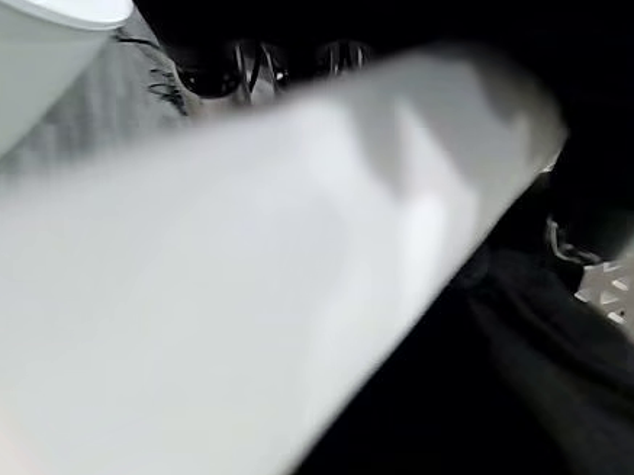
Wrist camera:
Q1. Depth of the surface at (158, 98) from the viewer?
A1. 1245 mm.

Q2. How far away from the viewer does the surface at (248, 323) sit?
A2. 64 mm.

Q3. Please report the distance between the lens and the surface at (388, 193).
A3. 80 mm.

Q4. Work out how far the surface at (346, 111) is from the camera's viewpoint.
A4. 83 mm.

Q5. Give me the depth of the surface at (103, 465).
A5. 50 mm.

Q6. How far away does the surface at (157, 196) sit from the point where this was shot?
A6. 64 mm.

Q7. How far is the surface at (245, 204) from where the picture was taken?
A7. 69 mm.

